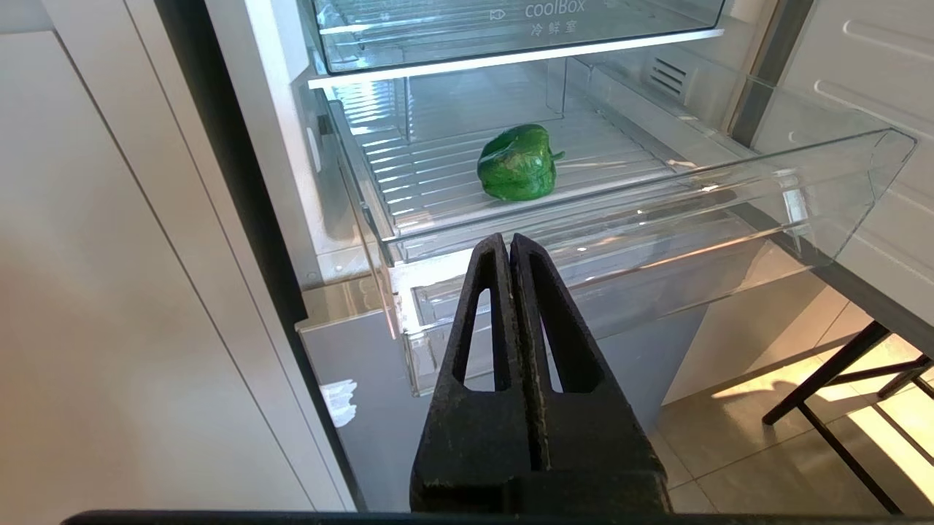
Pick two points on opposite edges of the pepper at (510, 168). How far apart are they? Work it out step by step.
Physical size ~ 8.6 cm
Opposite edges: (480, 181), (552, 152)
Size in the image = sqrt((552 - 480)**2 + (181 - 152)**2) = 78 px
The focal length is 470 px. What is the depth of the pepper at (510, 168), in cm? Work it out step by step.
Distance = focal length * physical size / size in the image = 470 * 8.6 / 78 = 51.8 cm
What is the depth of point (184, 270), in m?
0.47
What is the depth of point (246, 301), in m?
0.52
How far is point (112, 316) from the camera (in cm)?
47.3
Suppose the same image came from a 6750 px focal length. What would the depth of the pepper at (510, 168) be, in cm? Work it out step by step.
Distance = focal length * physical size / size in the image = 6750 * 8.6 / 78 = 744.2 cm
